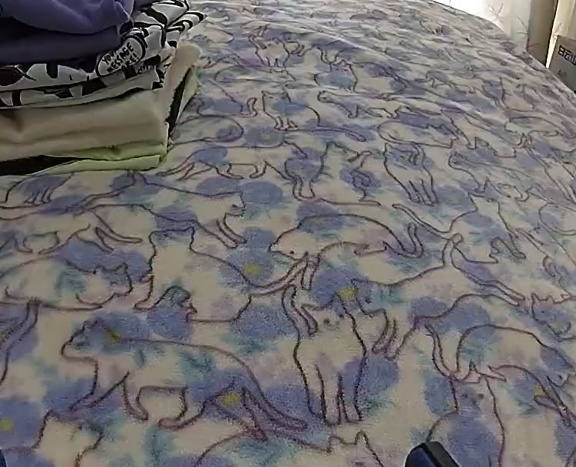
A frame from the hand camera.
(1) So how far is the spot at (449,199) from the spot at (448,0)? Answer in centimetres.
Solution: 120.4 centimetres
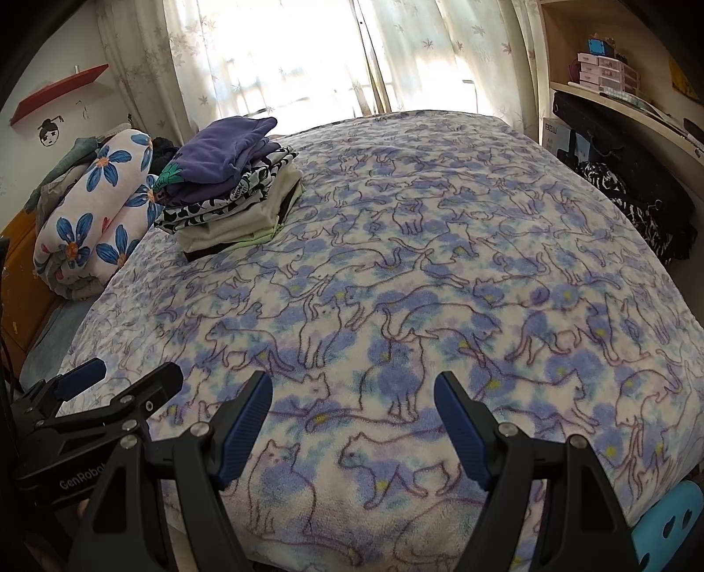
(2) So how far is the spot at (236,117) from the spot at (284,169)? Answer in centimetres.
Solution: 22.8 centimetres
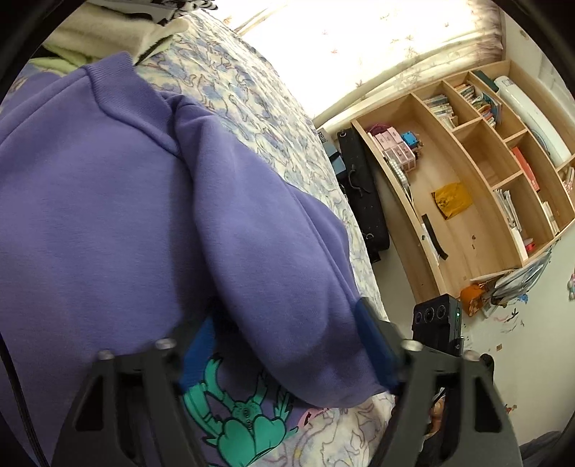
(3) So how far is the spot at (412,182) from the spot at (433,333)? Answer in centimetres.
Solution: 125.8 centimetres
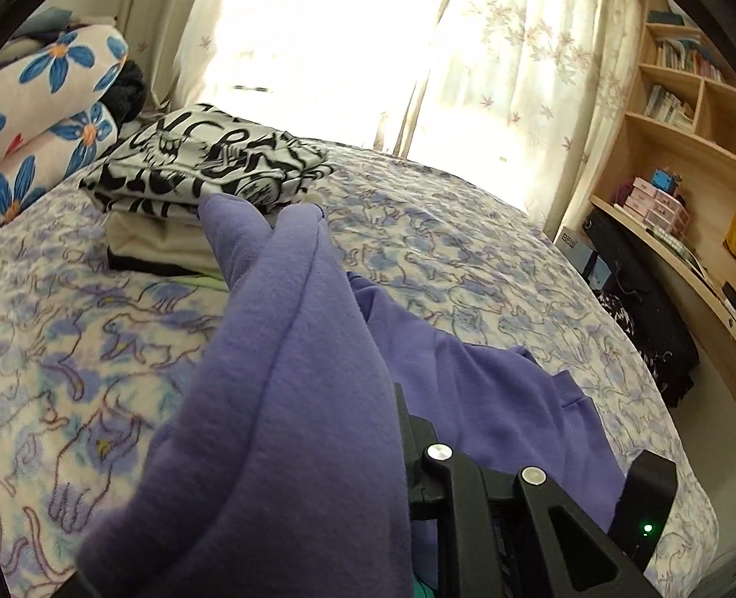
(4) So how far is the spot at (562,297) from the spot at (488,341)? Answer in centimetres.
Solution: 32.6 centimetres
